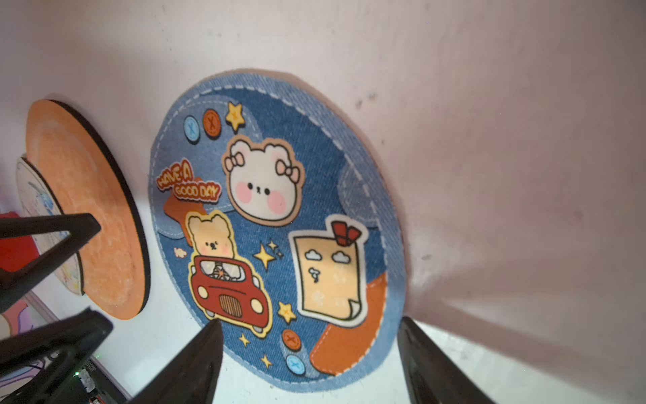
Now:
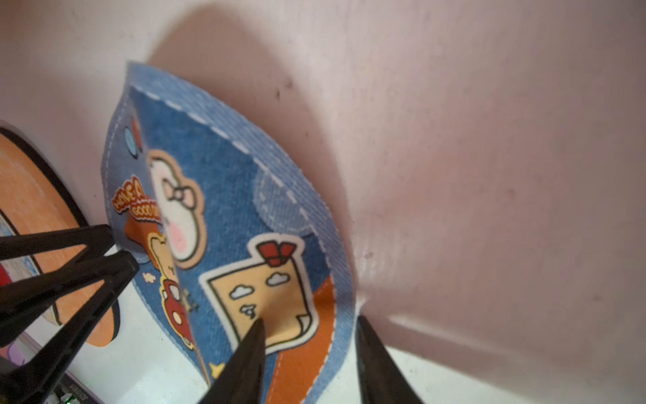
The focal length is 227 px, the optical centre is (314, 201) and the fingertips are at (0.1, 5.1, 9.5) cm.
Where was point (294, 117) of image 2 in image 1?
[373, 125]
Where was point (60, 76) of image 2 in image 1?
[135, 62]
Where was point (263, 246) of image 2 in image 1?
[336, 225]
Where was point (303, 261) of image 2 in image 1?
[364, 249]
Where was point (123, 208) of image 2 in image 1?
[166, 187]
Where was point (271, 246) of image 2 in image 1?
[342, 226]
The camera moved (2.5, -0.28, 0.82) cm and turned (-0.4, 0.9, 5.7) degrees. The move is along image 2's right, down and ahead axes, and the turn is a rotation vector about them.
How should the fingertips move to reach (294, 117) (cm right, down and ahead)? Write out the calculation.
Match in image 1: (373, 125)
Lens distortion: small
Without the rotation = (373, 125) rotated by (0.4, -0.9, -5.7) degrees = (361, 118)
Parallax in x = 361 - 294 = 67 px
Pixels from centre = 361 - 314 = 47 px
Depth = (focal length * move right - pixels from centre * move ahead) / parallax = (227 * 2.5 - 47 * 0.82) / 67 = (567.5 - 38.54) / 67 = 528.96 / 67 = 7.9 cm
Right of the camera ~ -0.7 cm
Down from the camera ~ -2.7 cm
Offset = (right, down, depth) - fingertips = (-0.7, -2.7, 7.9) - (0.1, 5.1, 9.5) = (-0.8, -7.8, -1.6) cm
Is that point where the fingertips would close? no
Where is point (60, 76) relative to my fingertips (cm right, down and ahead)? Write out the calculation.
Match in image 1: (135, 62)
Lens distortion: small
Without the rotation = (135, 62) rotated by (0.4, -0.9, -5.7) degrees = (115, 77)
Parallax in x = 115 - 60 = 55 px
Pixels from centre = 115 - 314 = -199 px
Depth = (focal length * move right - pixels from centre * move ahead) / parallax = (227 * 2.5 - (-199) * 0.82) / 55 = (567.5 - (-163.18)) / 55 = 730.68 / 55 = 13.3 cm
Right of the camera ~ -15.0 cm
Down from the camera ~ -6.9 cm
Offset = (right, down, depth) - fingertips = (-15.0, -6.9, 13.3) - (0.1, 5.1, 9.5) = (-15.1, -12.0, 3.8) cm
Is that point where the fingertips would close? no
